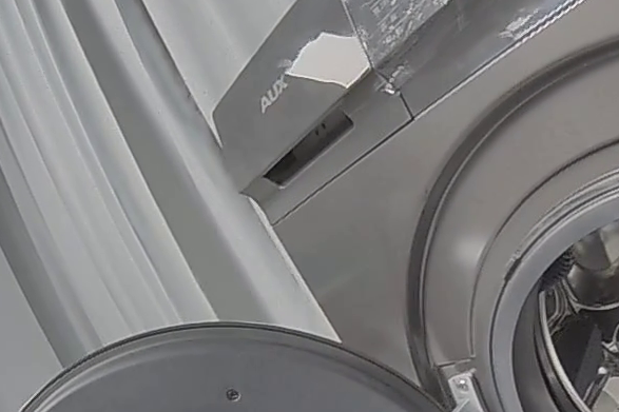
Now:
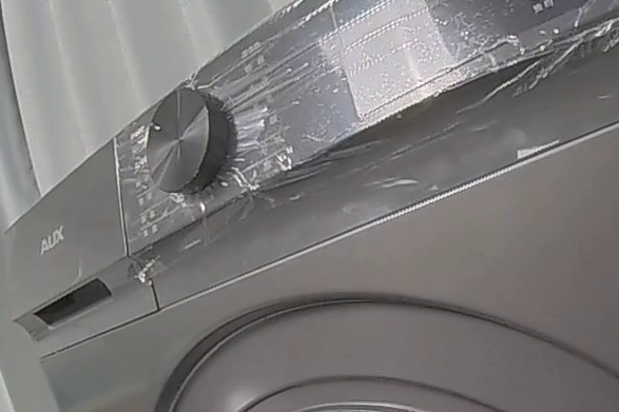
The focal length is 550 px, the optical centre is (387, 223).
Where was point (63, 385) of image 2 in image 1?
[302, 246]
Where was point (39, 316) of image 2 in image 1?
[268, 178]
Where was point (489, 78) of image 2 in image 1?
out of view
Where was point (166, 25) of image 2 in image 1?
out of view
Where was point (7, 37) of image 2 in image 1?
out of view
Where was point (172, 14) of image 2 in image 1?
out of view
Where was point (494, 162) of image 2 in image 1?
out of view
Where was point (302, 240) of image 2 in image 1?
out of view
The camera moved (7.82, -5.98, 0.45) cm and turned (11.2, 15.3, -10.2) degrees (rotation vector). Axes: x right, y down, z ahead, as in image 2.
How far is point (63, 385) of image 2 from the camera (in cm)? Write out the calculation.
Same point in image 1: (302, 246)
Lens distortion: too large to triangulate
Depth ≈ 43.1 cm
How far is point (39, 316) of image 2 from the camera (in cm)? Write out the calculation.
Same point in image 1: (268, 178)
Lens distortion: too large to triangulate
Depth ≈ 42.2 cm
